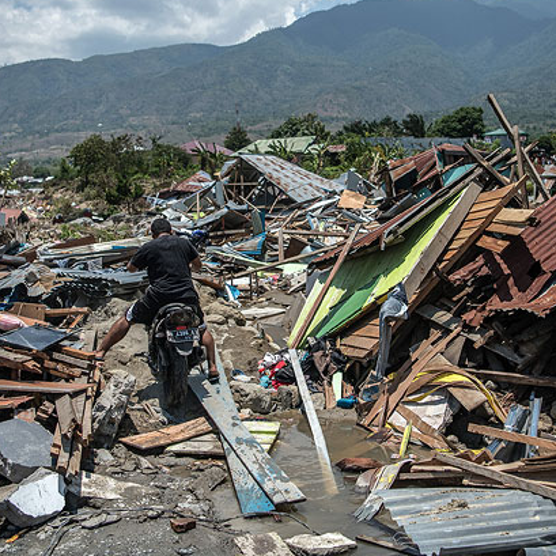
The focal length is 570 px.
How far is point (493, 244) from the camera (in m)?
6.07
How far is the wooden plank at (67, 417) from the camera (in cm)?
419.9
